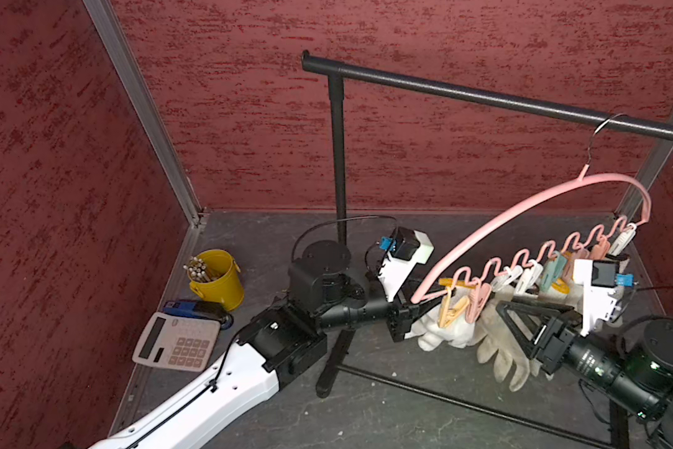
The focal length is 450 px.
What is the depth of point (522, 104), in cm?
48.7
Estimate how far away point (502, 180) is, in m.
1.173
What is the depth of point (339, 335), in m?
0.982
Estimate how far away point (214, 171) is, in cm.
116.4
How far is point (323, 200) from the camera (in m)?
1.237
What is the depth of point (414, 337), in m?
0.746
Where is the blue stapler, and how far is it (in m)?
(211, 311), 0.975 m
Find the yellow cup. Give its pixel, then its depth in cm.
(216, 277), 94.8 cm
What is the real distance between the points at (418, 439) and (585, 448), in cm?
31.3
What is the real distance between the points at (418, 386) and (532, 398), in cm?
23.3
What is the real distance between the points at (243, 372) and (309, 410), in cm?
44.1
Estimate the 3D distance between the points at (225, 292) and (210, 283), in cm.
4.0
